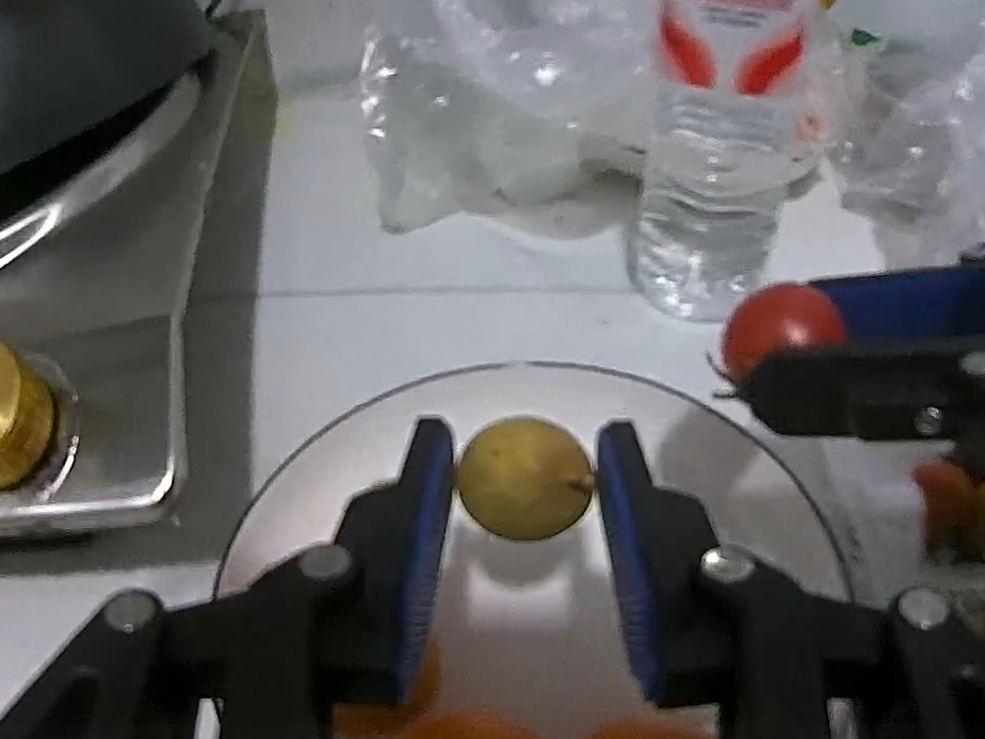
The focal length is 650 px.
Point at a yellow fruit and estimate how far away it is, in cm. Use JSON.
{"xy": [527, 482], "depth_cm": 11.2}
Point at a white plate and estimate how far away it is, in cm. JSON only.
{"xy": [527, 622], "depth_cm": 17.3}
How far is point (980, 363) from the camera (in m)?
0.087
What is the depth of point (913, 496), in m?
0.203
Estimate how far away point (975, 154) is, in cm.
23.2
